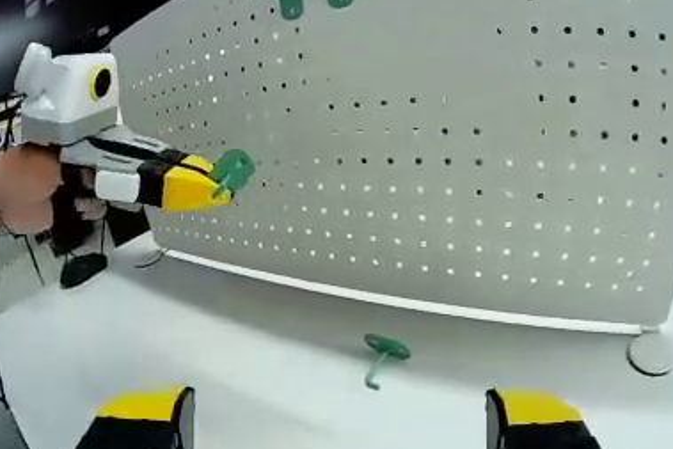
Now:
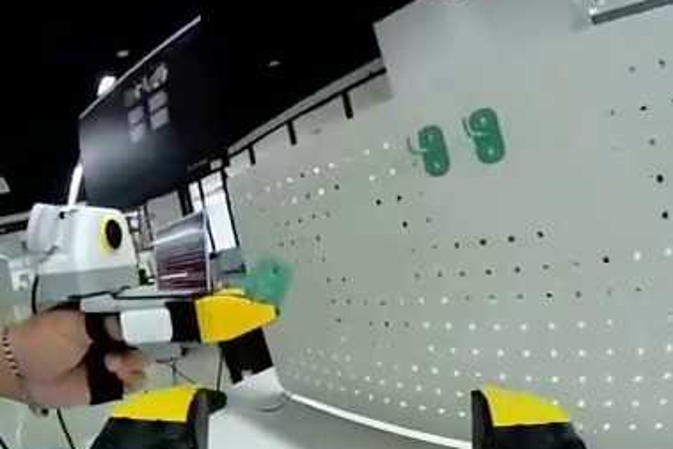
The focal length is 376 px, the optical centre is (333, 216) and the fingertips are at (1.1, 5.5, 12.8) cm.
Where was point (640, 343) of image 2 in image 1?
[508, 217]
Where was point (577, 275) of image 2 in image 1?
[447, 143]
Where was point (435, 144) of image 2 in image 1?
out of view
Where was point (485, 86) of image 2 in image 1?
out of view
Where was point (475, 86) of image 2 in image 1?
out of view
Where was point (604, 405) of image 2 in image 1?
[473, 275]
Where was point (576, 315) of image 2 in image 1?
[444, 181]
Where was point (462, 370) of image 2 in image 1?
[333, 230]
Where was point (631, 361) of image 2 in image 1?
[499, 233]
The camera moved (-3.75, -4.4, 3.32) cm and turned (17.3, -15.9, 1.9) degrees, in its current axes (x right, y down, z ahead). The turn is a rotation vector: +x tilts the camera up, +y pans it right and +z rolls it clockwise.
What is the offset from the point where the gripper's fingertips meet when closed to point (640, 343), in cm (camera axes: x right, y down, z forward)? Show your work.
Match in image 1: (508, 217)
Lens distortion: too large to triangulate
Estimated depth ~ 20.5 cm
Right of the camera ~ 23.6 cm
Down from the camera ~ 9.8 cm
Offset = (right, down, depth) - fingertips = (23.6, 9.8, 20.5) - (1.1, 5.5, 12.8) = (22.5, 4.3, 7.7) cm
Would the fingertips close on that exact spot? no
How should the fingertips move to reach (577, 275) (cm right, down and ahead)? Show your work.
Match in image 1: (447, 143)
Lens distortion: too large to triangulate
Estimated depth ~ 24.2 cm
Right of the camera ~ 18.7 cm
Down from the camera ~ 4.6 cm
Offset = (right, down, depth) - fingertips = (18.7, 4.6, 24.2) - (1.1, 5.5, 12.8) = (17.6, -0.9, 11.4) cm
Would the fingertips close on that exact spot? no
